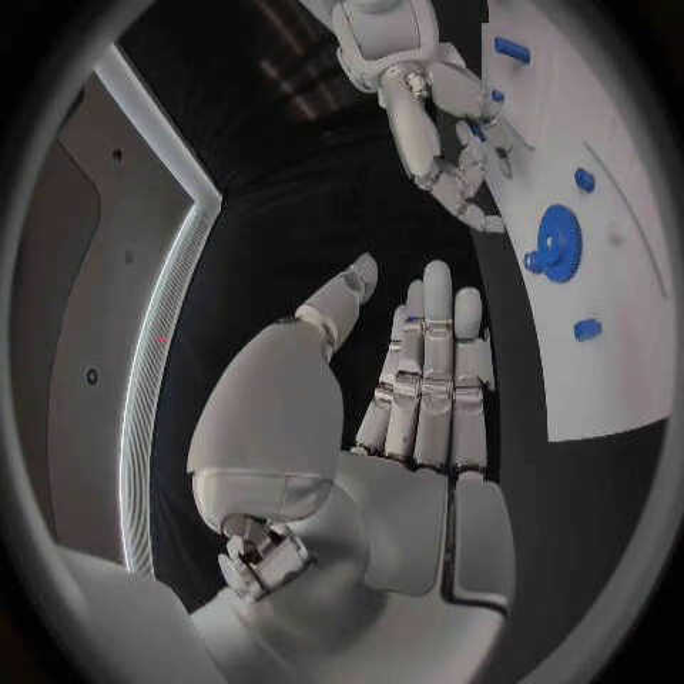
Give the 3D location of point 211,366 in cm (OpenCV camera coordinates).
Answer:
(-68.6, 10.1, 85.8)

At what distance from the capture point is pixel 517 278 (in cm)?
21.3

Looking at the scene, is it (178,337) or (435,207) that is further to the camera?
(178,337)

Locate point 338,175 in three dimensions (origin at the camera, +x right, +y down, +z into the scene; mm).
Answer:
(-42, -793, 1002)

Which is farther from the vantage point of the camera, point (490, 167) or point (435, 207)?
point (435, 207)

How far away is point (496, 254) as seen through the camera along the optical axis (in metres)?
0.275

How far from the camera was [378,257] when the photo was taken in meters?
0.735

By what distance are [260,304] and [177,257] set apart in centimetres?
104.5

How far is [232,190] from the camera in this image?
1.454 metres

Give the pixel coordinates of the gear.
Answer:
(553, 242)

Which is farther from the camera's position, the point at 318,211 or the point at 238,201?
the point at 238,201

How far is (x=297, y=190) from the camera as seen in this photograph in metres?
1.094

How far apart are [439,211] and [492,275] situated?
1.820 ft

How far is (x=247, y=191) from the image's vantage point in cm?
137.9

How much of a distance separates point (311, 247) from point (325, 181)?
1.457 feet

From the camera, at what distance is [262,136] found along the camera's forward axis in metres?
1.096

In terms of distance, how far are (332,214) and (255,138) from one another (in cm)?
101.2

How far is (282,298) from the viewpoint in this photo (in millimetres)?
830
